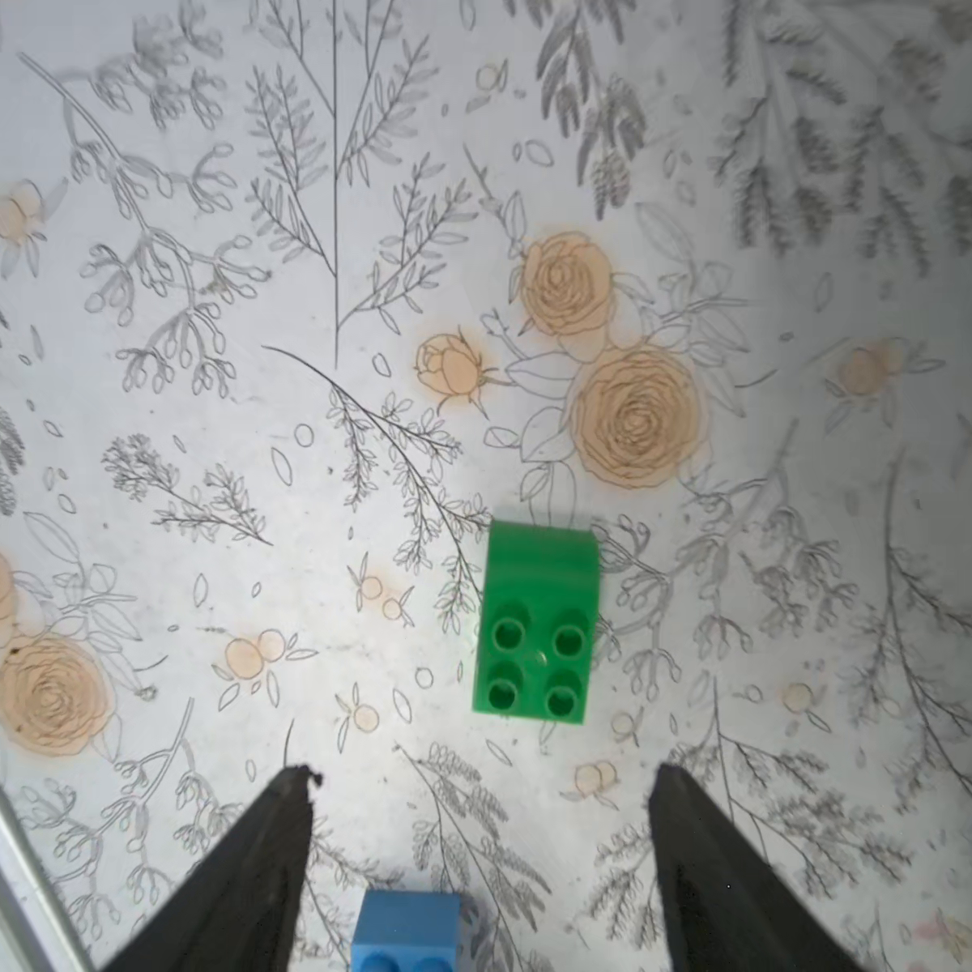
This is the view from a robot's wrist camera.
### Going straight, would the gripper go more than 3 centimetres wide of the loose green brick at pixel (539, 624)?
No.

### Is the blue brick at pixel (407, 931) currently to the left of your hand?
Yes.

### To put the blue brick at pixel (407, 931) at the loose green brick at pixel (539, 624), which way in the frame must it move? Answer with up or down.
Up.

